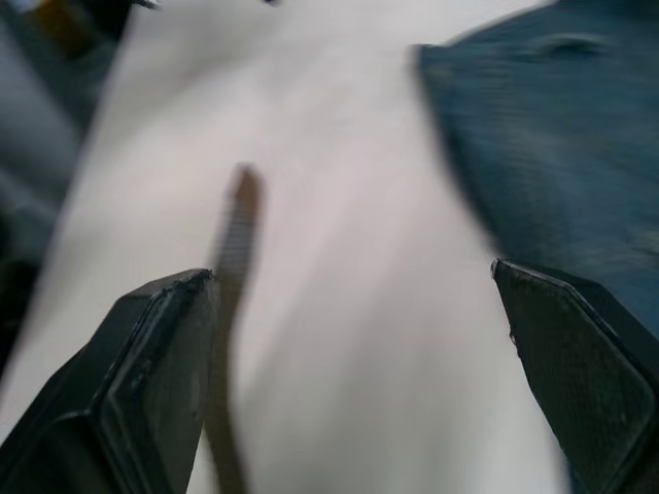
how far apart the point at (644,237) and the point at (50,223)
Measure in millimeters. That's roughly 368 millimeters.
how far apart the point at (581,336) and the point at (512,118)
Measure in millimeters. That's roughly 226 millimeters.
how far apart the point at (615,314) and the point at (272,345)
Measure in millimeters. That's roughly 173 millimeters.
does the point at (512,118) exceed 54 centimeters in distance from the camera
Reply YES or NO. NO.
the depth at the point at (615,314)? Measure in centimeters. Roughly 6.6 centimeters.
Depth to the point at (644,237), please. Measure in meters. Roughly 0.196 meters.
